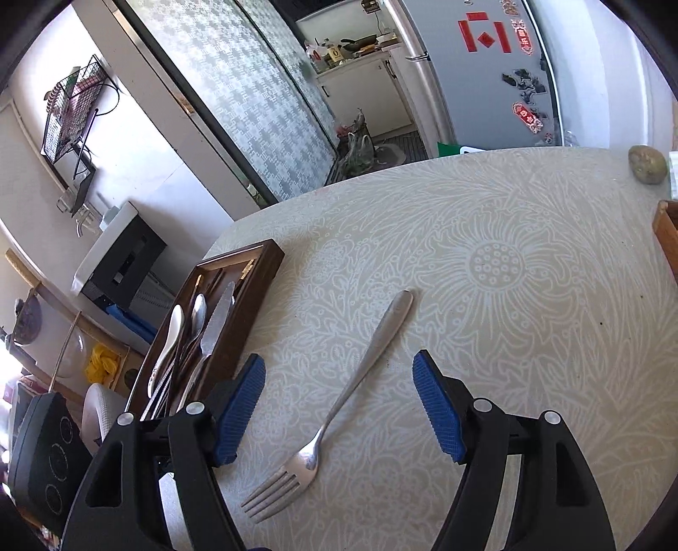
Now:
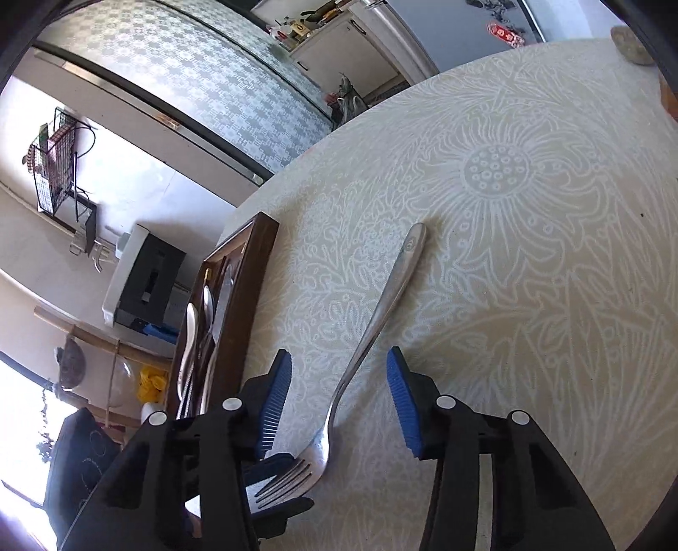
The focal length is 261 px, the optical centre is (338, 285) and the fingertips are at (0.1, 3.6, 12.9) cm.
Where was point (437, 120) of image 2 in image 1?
[454, 203]
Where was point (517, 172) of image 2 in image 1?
[512, 272]
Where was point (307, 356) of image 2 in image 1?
[304, 387]
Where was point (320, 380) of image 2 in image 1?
[316, 410]
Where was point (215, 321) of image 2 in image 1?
[207, 332]
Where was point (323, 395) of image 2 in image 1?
[317, 423]
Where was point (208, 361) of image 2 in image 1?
[192, 368]
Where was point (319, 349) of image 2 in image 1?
[317, 383]
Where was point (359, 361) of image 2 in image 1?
[347, 397]
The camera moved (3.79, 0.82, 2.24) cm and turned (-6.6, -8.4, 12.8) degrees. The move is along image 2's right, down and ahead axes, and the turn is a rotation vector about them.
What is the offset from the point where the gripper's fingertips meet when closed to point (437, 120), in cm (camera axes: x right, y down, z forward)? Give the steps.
Same point in image 1: (454, 203)
Lens distortion: too large to triangulate
Estimated depth ≈ 17.9 cm
Right of the camera ≈ 8.5 cm
Down from the camera ≈ -14.2 cm
Offset = (right, down, depth) − fingertips = (8.5, -14.2, 17.9) − (0.1, 3.6, 12.9) = (8.4, -17.8, 5.0) cm
Between the fingers? no
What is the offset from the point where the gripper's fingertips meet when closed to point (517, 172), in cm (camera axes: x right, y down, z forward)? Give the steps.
Same point in image 1: (512, 272)
Lens distortion: too large to triangulate
Estimated depth ≈ 11.3 cm
Right of the camera ≈ 10.3 cm
Down from the camera ≈ -6.5 cm
Offset = (right, down, depth) − fingertips = (10.3, -6.5, 11.3) − (0.1, 3.6, 12.9) = (10.2, -10.1, -1.6) cm
Between the fingers? no
